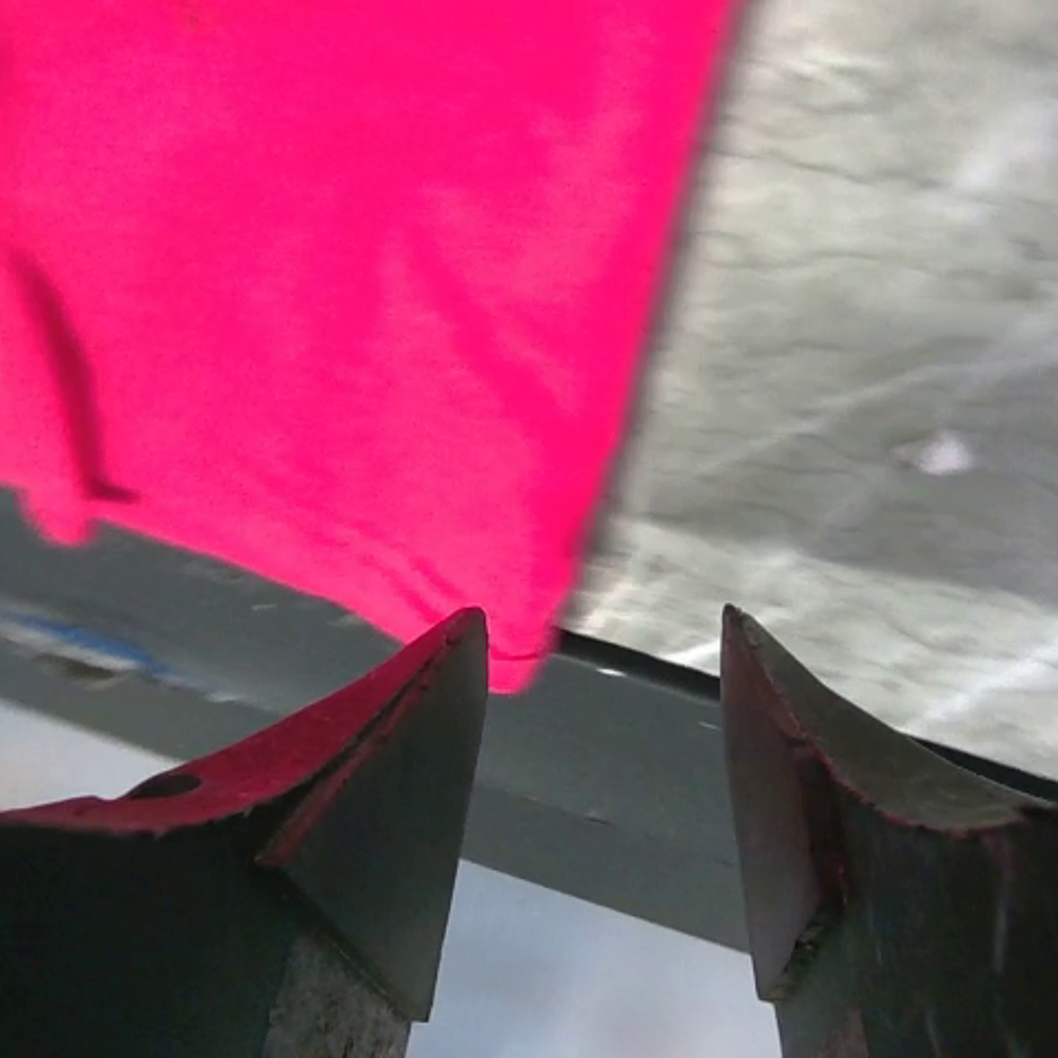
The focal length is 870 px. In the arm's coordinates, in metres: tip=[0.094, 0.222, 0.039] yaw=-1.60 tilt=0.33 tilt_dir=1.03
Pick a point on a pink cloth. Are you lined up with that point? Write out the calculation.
Pink cloth: pixel (283, 283)
Going straight down, the gripper lands at: (650, 522)
Gap right in the image ≈ -0.066 m
Gap up in the image ≈ 0.044 m
Image right, in the arm's axes = (cos(yaw), sin(yaw)) = (cos(-1.60), sin(-1.60)) = (-0.029, -1.000)
Image up, in the arm's axes = (-sin(yaw), cos(yaw)) = (1.000, -0.029)
Move = gap right * image right + gap up * image up = -0.066 * (-0.029, -1.000) + 0.044 * (1.000, -0.029) = (0.046, 0.065) m
Target = tip + move = (0.094, 0.222) + (0.046, 0.065) = (0.140, 0.287) m
Length of the move = sqrt(0.046^2 + 0.065^2) = 0.080 m
Lined up (within 0.02 m)? 0.080 >= 0.02, so no
